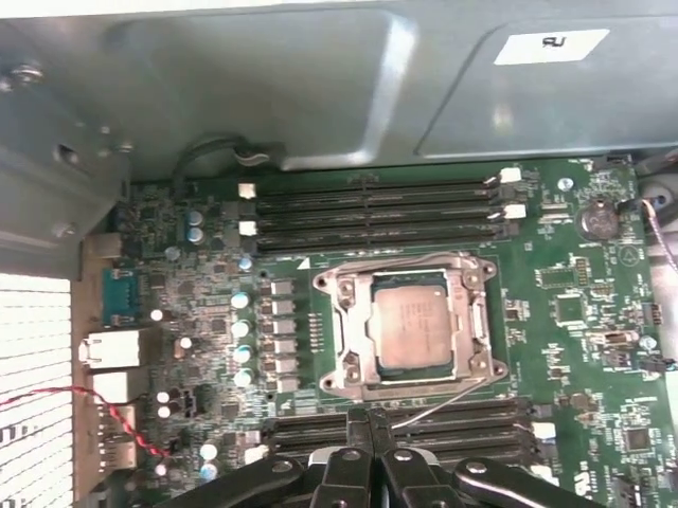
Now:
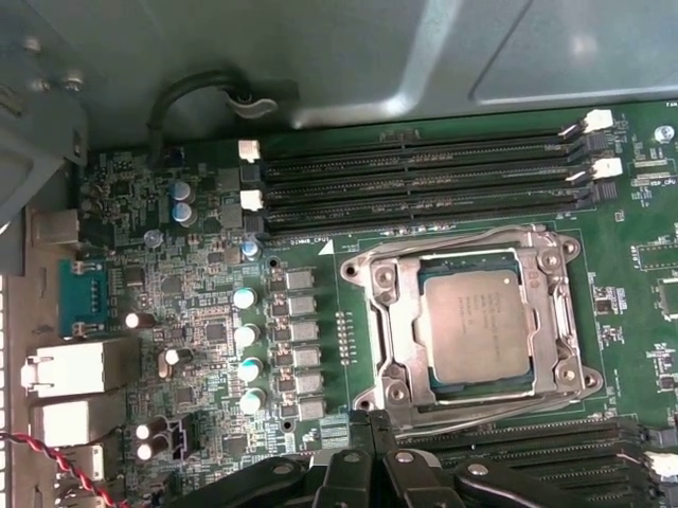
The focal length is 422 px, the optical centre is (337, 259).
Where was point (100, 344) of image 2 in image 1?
[136, 331]
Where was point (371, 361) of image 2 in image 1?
[334, 350]
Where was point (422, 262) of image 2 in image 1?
[374, 278]
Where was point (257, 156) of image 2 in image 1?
[253, 194]
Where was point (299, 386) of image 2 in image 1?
[279, 367]
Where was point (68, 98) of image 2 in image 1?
[121, 157]
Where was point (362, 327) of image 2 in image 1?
[328, 325]
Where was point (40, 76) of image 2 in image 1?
[106, 147]
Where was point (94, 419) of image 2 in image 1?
[131, 386]
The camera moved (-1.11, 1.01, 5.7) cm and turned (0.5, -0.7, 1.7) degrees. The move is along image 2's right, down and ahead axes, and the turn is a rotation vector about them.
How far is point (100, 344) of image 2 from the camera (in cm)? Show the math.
In image 1: (136, 331)
Lens distortion: small
Without the rotation = (136, 331) rotated by (-0.5, 0.7, -1.7) degrees = (144, 340)
Shift in x = 144 - 100 = 44 px
Pixels from centre = 144 - 337 = -193 px
Depth = (focal length * move right - pixels from centre * move ahead) / shift = (422 * (-1.11) - (-193) * 5.7) / 44 = (-468.42 - (-1100.1)) / 44 = 631.68 / 44 = 14.4 cm
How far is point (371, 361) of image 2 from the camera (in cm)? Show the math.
In image 1: (334, 350)
Lens distortion: small
Without the rotation = (334, 350) rotated by (-0.5, 0.7, -1.7) degrees = (342, 354)
Shift in x = 342 - 371 = -29 px
Pixels from centre = 342 - 337 = 5 px
Depth = (focal length * move right - pixels from centre * move ahead) / shift = (422 * (-1.11) - 5 * 5.7) / (-29) = (-468.42 - 28.5) / (-29) = -496.92 / (-29) = 17.1 cm
